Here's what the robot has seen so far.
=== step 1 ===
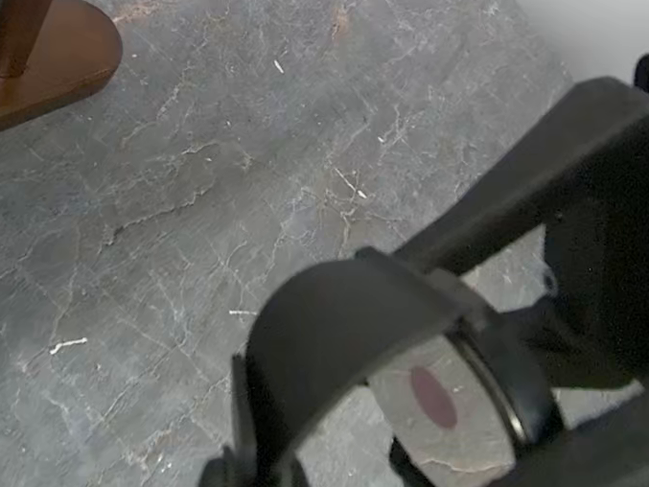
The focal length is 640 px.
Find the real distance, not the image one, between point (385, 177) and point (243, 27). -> about 12.6 cm
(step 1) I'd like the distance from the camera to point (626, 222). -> about 14.4 cm
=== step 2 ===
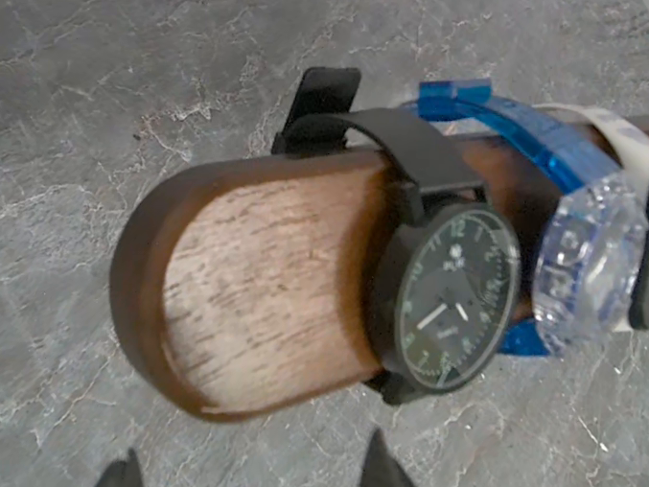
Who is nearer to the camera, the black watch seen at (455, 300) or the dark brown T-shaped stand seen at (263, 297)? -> the dark brown T-shaped stand
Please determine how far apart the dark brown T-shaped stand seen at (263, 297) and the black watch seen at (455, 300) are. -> about 4.5 cm
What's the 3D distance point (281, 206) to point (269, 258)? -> about 1.0 cm
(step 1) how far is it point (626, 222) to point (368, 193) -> about 25.6 cm
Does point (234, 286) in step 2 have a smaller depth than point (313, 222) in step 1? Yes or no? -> yes
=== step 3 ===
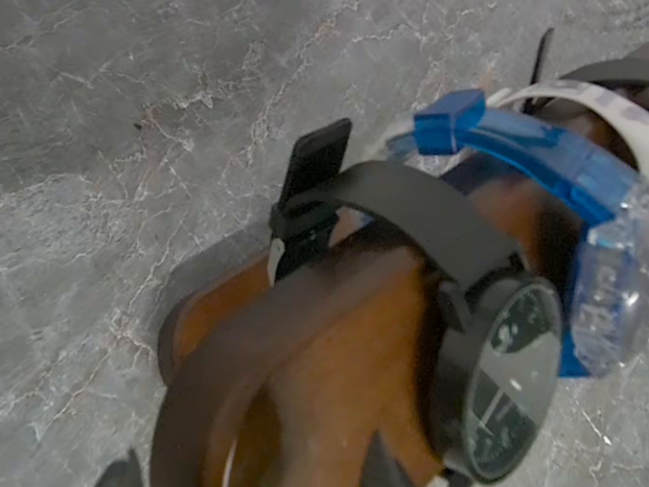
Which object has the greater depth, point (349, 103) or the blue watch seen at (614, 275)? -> point (349, 103)
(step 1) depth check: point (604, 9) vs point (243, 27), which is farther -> point (604, 9)
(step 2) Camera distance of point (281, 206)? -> about 12.7 cm
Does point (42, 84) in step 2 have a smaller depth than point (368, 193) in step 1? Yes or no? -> yes
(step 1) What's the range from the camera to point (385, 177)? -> about 41.2 cm
